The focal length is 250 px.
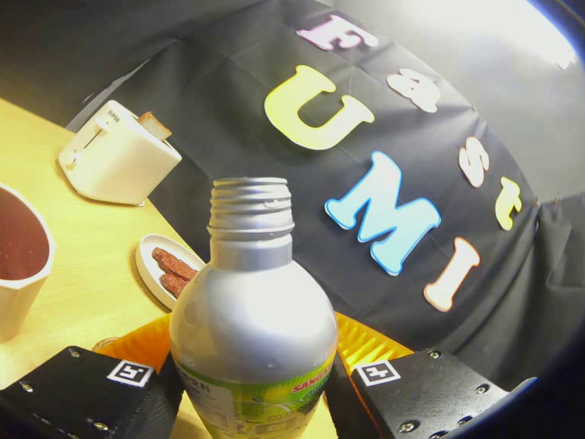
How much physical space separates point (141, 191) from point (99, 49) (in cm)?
73.8

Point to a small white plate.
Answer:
[153,269]

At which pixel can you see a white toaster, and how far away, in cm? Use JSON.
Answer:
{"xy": [116, 153], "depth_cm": 29.6}

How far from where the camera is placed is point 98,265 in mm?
213

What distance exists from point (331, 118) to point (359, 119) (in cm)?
10.2

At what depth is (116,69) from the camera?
2.030ft

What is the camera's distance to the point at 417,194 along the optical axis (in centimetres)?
76.6

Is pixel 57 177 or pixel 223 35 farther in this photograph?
pixel 223 35

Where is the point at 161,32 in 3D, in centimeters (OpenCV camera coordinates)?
(-48.2, -86.3, 62.0)

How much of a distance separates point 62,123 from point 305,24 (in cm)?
117.1

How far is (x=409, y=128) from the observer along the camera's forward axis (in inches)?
31.21

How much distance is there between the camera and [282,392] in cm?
6.9

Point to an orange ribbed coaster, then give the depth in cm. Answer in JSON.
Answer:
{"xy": [139, 346], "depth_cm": 8.0}

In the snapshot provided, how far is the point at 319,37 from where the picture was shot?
31.33 inches

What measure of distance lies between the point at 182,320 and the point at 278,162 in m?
0.68

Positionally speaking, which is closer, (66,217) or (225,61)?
(66,217)

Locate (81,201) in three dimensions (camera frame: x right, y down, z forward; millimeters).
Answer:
(-312, -29, 277)

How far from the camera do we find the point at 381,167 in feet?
2.48

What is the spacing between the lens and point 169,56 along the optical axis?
2.296 feet

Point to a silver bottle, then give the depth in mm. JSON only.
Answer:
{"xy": [251, 323], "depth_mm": 70}

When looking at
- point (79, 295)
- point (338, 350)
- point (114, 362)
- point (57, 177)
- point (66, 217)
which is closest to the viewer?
point (114, 362)
